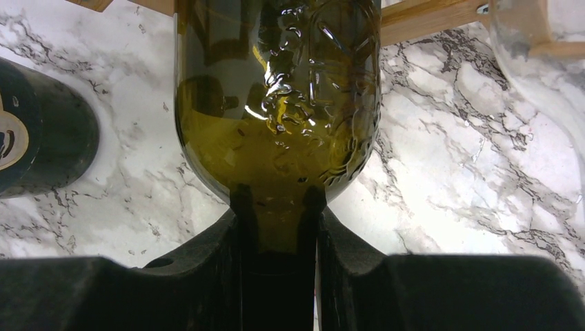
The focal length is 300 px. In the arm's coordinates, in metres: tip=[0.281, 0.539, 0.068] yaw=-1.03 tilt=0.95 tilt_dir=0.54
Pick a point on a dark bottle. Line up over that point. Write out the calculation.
Dark bottle: pixel (50, 131)
Spot straight below the gripper: (283, 205)
Offset right in the image ≈ -0.118 m
Offset up in the image ≈ 0.038 m
Image right, in the arm's axes = (cos(yaw), sin(yaw)) = (cos(-1.03), sin(-1.03)) = (0.515, -0.857)
Image up, in the arm's axes = (-sin(yaw), cos(yaw)) = (0.857, 0.515)
Move = offset right × image right + offset up × image up = -0.118 × (0.515, -0.857) + 0.038 × (0.857, 0.515) = (-0.028, 0.121) m
Goal = tip + move = (0.281, 0.539) + (-0.028, 0.121) = (0.253, 0.660) m
Length of the move = √((-0.028)² + 0.121²) = 0.124 m
Lined up before moving (within 0.02 m)? 0.124 ≥ 0.02, so no
